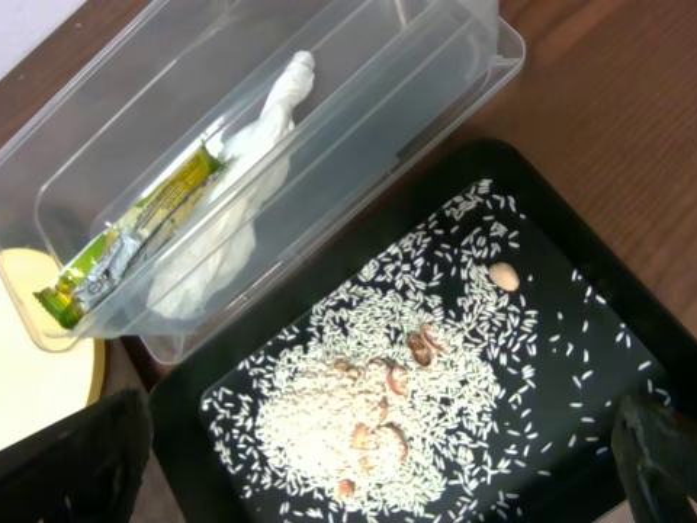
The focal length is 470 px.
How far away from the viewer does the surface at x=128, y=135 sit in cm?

31.7 cm

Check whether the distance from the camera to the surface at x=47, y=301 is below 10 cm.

no

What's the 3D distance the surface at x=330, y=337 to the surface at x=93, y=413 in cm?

22.2 cm

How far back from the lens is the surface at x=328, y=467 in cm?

28.4 cm

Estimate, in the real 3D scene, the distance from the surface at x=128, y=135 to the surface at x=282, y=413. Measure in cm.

20.6 cm

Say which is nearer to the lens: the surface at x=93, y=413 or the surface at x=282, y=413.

the surface at x=93, y=413

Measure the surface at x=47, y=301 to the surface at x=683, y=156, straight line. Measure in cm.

35.3 cm

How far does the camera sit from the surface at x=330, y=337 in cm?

30.1 cm

